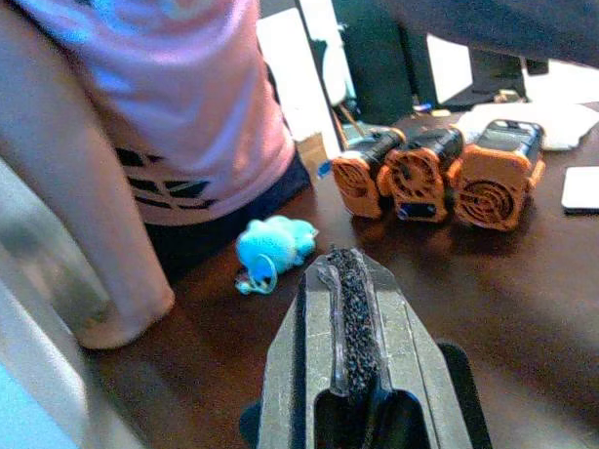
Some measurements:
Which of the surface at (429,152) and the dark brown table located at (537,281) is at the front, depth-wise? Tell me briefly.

Closer: the dark brown table located at (537,281)

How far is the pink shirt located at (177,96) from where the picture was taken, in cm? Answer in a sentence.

That's 44.1 centimeters.

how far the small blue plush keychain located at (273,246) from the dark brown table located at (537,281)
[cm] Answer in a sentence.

It comes to 26.2 centimeters.

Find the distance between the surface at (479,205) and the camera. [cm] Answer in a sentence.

It's roughly 38.8 centimeters from the lens.

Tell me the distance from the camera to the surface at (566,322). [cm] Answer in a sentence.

It's roughly 28.3 centimeters from the lens.

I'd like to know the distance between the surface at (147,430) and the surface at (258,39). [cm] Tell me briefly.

Looks like 45.2 centimeters.

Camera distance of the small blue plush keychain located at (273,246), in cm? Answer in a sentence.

It's about 45.5 centimeters away.

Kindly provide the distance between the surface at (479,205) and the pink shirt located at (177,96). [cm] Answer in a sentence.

That's roughly 34.3 centimeters.

